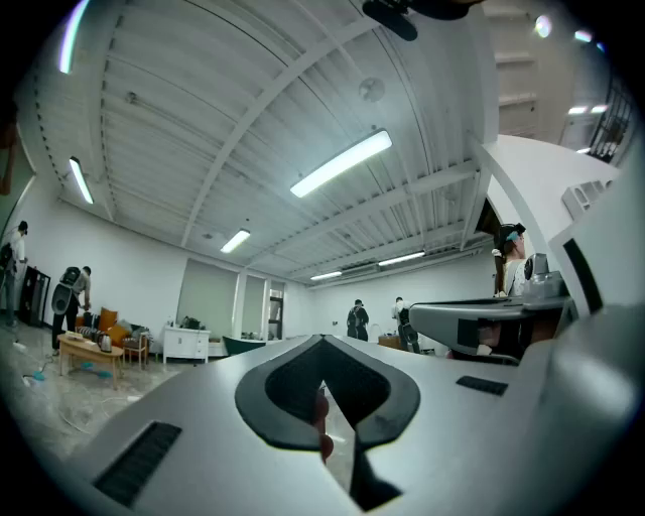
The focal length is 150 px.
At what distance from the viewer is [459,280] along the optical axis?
351.7cm

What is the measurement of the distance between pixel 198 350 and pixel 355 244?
4326mm

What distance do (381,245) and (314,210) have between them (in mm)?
2033

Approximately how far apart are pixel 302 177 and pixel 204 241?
10.462 feet

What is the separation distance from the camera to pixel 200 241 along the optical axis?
316.9 cm

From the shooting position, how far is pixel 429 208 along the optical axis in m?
2.312

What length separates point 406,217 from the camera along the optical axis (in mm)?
2589

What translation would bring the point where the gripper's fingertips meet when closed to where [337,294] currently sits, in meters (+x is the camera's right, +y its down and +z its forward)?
(0.589, 1.335, 5.671)

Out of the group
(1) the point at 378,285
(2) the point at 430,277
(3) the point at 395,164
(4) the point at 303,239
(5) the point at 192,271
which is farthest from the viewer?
(1) the point at 378,285

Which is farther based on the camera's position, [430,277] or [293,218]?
[430,277]

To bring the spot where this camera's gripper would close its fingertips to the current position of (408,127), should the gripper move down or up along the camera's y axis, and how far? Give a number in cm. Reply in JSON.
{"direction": "up", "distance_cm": 142.4}

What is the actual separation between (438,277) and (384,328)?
7.574 feet

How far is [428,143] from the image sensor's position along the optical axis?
128.0 centimetres

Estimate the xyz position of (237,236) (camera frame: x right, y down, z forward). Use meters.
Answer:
(-1.488, -0.403, 2.468)

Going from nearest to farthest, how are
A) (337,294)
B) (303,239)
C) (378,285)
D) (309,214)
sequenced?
(309,214)
(303,239)
(378,285)
(337,294)

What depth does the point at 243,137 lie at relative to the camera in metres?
1.242

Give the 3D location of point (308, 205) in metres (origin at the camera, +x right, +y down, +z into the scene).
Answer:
(-0.203, -0.860, 2.329)

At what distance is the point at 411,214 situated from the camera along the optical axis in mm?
2499

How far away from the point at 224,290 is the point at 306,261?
2585 millimetres

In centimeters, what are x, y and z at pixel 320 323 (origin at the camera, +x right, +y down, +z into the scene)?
(-2.9, 260.1, 589.6)

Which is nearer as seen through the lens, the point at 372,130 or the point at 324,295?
the point at 372,130

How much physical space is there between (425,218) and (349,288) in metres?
3.668

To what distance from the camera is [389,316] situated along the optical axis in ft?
14.626

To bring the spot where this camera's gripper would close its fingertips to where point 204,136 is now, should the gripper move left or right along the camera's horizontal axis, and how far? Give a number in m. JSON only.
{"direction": "left", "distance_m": 1.271}

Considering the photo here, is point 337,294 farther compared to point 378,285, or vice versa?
point 337,294

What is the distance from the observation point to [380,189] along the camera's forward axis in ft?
6.642

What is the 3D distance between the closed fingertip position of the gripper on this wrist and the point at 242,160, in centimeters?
208.6
